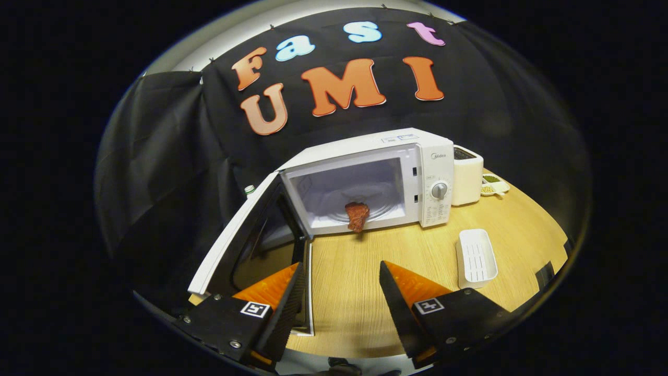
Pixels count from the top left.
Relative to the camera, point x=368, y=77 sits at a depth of 59 centimetres.
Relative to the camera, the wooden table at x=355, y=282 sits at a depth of 31 centimetres.
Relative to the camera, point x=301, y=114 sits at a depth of 74 centimetres.
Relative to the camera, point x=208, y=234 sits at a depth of 74 centimetres.
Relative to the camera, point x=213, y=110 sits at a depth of 72 centimetres.
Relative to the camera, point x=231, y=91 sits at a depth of 67 centimetres.
